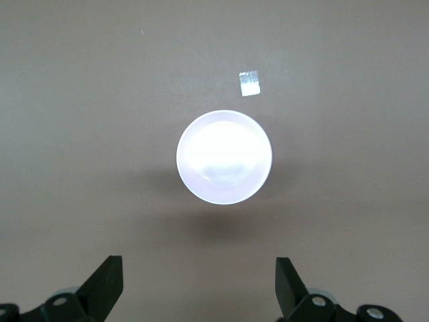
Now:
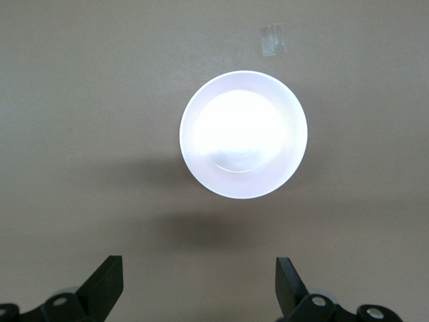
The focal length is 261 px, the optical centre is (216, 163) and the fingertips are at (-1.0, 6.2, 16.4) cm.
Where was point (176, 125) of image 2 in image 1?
[176, 148]
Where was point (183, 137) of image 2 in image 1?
[179, 158]
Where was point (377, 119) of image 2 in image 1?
[334, 144]
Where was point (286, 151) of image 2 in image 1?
[259, 168]
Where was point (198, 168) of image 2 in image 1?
[191, 181]
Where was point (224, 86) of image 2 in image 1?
[211, 120]
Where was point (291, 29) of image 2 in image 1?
[264, 75]
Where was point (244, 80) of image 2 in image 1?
[225, 116]
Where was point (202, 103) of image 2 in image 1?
[195, 132]
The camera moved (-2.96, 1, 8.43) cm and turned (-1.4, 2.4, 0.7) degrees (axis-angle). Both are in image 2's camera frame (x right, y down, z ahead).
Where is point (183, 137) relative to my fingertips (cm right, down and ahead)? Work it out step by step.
Same point in image 1: (179, 158)
Lens distortion: small
With the camera's turn undone = (179, 158) rotated by (1.4, -2.4, -0.7) degrees = (168, 152)
Disparity in x = 168 - 183 = -15 px
Pixels from centre = 168 - 216 = -48 px
Depth = (focal length * move right - pixels from centre * move ahead) / disparity = (261 * (-2.96) - (-48) * 8.43) / (-15) = (-772.56 - (-404.64)) / (-15) = -367.92 / (-15) = 24.5 cm
Right of the camera = (x - centre x) * depth / focal length = (183 - 216) * 24.5 / 261 = -3.1 cm
Down from the camera = (y - centre y) * depth / focal length = (137 - 163) * 24.5 / 261 = -2.4 cm
From the fingertips = (right, down, depth) - fingertips = (-3.1, -2.4, 24.5) - (-1.0, 6.2, 16.4) = (-2.1, -8.6, 8.1) cm
Between the fingers? no
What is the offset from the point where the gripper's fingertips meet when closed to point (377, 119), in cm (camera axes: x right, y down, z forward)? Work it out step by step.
Same point in image 1: (334, 144)
Lens distortion: small
With the camera's turn undone = (334, 144) rotated by (1.4, -2.4, -0.7) degrees = (321, 137)
Disparity in x = 321 - 377 = -56 px
Pixels from centre = 321 - 216 = 105 px
Depth = (focal length * move right - pixels from centre * move ahead) / disparity = (261 * (-2.96) - 105 * 8.43) / (-56) = (-772.56 - 885.15) / (-56) = -1657.71 / (-56) = 29.6 cm
Right of the camera ~ 18.5 cm
Down from the camera ~ -5.1 cm
From the fingertips = (right, down, depth) - fingertips = (18.5, -5.1, 29.6) - (-1.0, 6.2, 16.4) = (19.5, -11.3, 13.2) cm
Between the fingers? no
